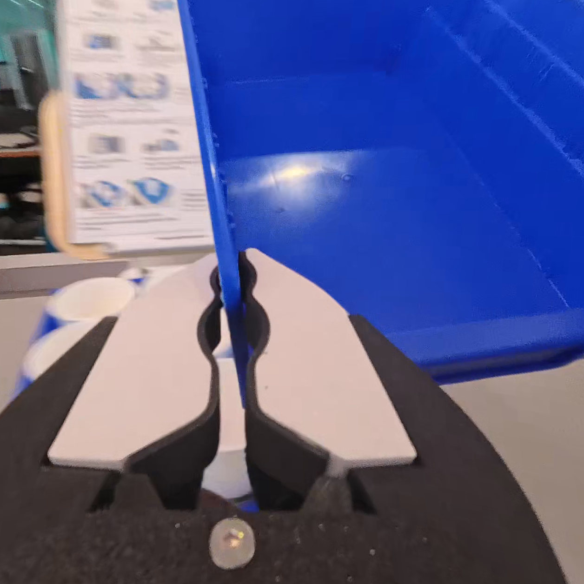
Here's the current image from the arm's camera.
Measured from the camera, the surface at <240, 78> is 31.0cm away.
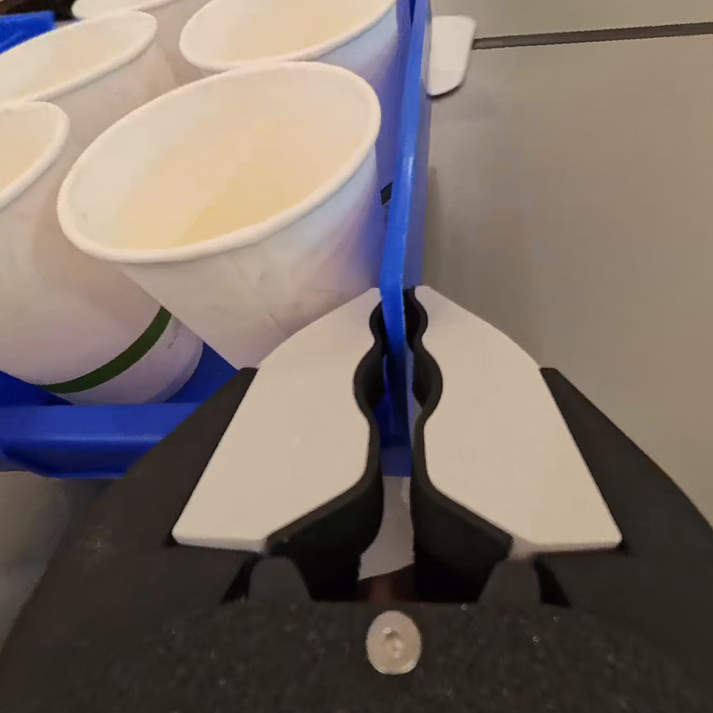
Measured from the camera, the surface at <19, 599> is 21.0cm away.
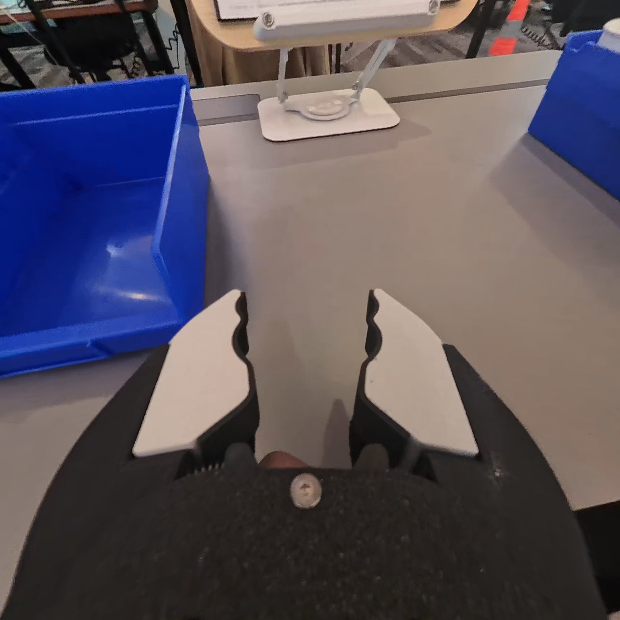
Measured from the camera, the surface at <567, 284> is 23.9cm away.
